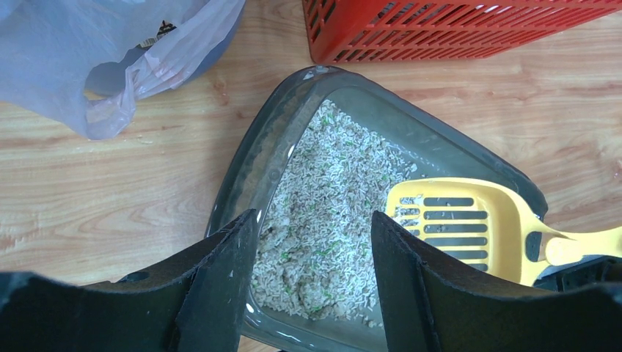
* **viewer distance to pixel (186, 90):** 0.324m
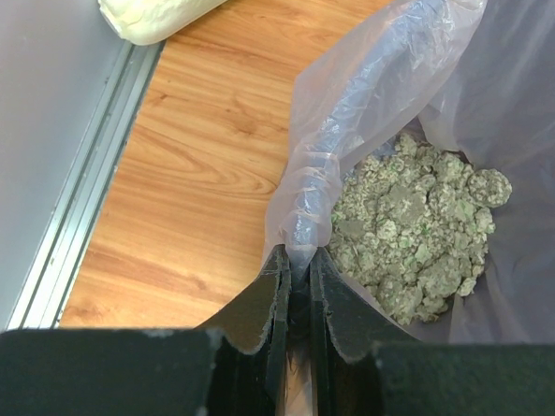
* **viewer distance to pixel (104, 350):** 0.035m
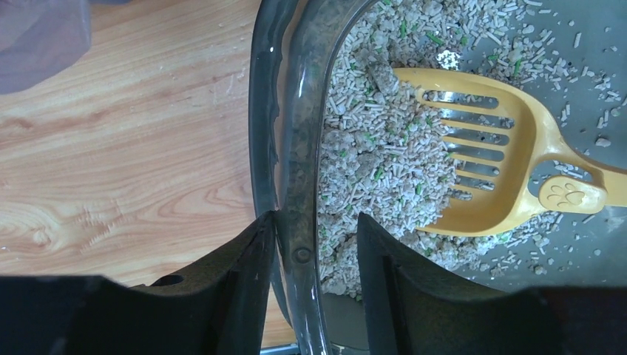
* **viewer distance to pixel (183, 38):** 0.205m
